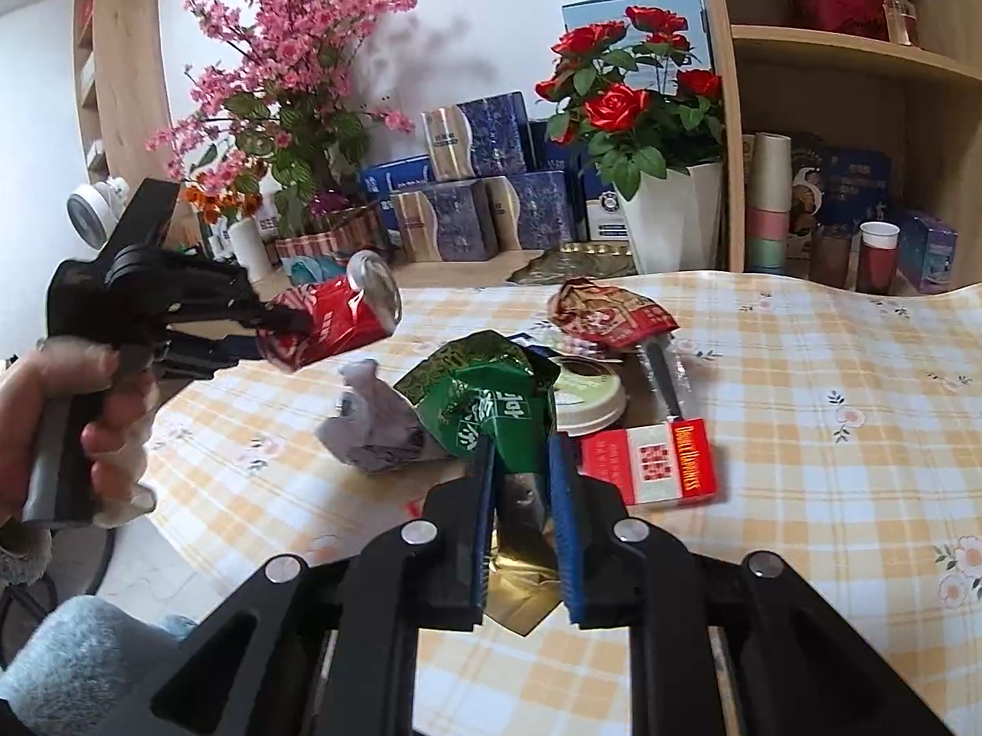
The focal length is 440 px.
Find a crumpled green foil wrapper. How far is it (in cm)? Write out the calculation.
Pixel: (492, 405)
Opposite edges: (460, 457), (500, 333)
Apparent size = √((500 − 460)² + (457 − 333)²) = 130 px
Physical size ≈ 4.1 cm
Distance from the camera = focal length × physical size ÷ apparent size = 440 × 4.1 ÷ 130 = 13.9 cm
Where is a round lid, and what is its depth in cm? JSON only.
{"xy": [585, 394], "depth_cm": 30.4}
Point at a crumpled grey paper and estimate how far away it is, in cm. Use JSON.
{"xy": [374, 430], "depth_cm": 33.7}
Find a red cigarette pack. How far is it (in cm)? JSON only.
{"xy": [653, 462], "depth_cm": 27.9}
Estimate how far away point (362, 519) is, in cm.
31.0
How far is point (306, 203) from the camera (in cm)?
108.3
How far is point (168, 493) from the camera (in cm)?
34.6
